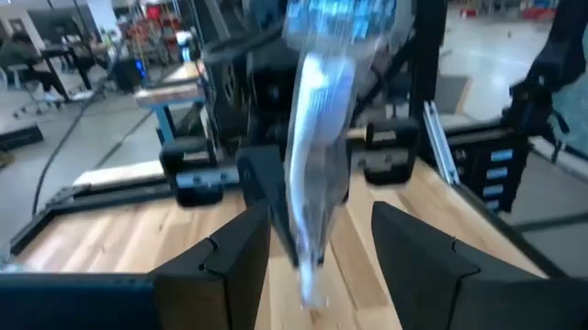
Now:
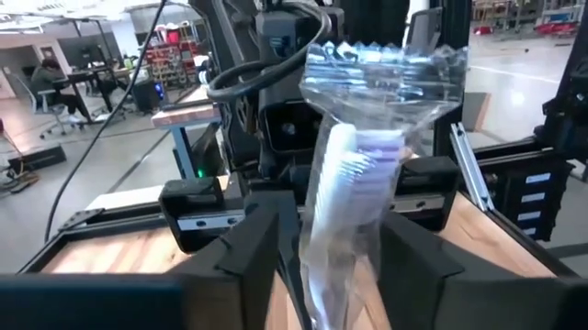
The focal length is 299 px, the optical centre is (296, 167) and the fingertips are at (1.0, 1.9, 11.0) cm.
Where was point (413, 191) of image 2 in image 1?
[382, 147]
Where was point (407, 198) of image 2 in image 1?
[376, 153]
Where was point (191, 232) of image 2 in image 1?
[188, 189]
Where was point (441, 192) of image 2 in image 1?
[405, 148]
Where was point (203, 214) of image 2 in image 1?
[198, 172]
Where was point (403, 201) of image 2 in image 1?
[373, 155]
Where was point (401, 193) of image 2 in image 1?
[371, 149]
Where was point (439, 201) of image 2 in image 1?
[403, 155]
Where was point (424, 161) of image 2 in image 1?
[391, 121]
